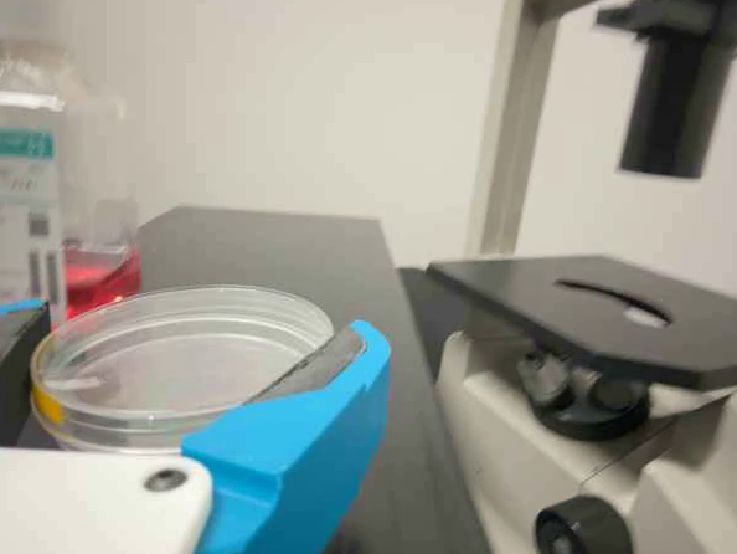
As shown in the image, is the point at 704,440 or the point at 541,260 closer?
the point at 704,440

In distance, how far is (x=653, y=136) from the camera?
12.17 inches

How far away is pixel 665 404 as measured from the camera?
13.86 inches

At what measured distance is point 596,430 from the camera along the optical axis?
333 mm

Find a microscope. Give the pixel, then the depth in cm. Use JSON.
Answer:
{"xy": [614, 357], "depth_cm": 25.9}

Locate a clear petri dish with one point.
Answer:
(180, 362)

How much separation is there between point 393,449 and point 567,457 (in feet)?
0.556

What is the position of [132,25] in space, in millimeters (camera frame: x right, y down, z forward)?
(-397, -422, 919)

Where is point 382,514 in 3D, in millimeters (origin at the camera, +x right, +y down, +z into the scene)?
(5, 77, 175)

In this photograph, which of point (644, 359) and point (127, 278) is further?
point (127, 278)

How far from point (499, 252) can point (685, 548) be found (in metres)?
0.258

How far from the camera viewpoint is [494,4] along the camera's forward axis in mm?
935

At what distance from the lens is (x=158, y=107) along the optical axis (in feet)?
3.141

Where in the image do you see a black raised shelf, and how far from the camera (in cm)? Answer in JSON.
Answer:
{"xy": [278, 250], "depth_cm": 49.3}

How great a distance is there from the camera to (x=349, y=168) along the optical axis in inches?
39.45

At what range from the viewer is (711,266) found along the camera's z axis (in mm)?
1073

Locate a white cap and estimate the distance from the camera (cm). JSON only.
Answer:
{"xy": [20, 11], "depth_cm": 24.6}

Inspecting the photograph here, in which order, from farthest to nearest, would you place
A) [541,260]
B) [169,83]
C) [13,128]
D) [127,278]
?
1. [169,83]
2. [541,260]
3. [127,278]
4. [13,128]

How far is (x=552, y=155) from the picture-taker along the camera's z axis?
3.244 feet

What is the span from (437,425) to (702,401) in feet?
0.719

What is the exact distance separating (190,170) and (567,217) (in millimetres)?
706
